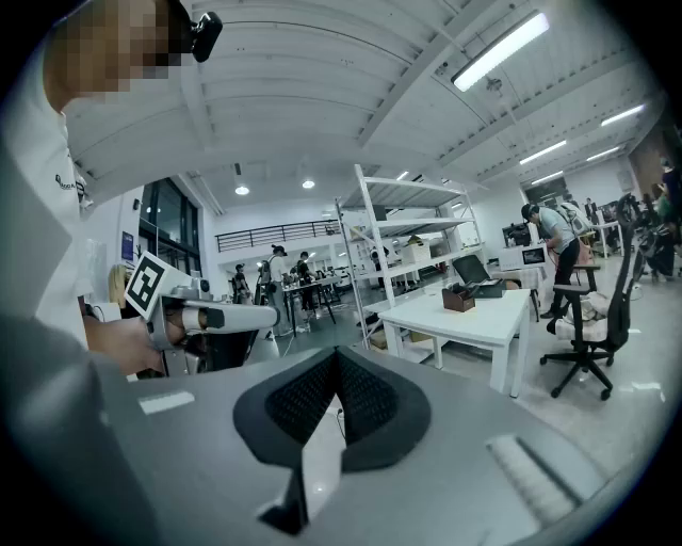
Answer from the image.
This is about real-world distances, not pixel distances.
The Euclidean distance from the spot at pixel x=342, y=223 to the spot at pixel x=423, y=311 measures 125 cm.
Depth-wise, the spot at pixel x=211, y=265 exceeds the spot at pixel x=342, y=223 by 348 cm.
The range from the camera to the spot at pixel x=423, y=311 is 89 cm.
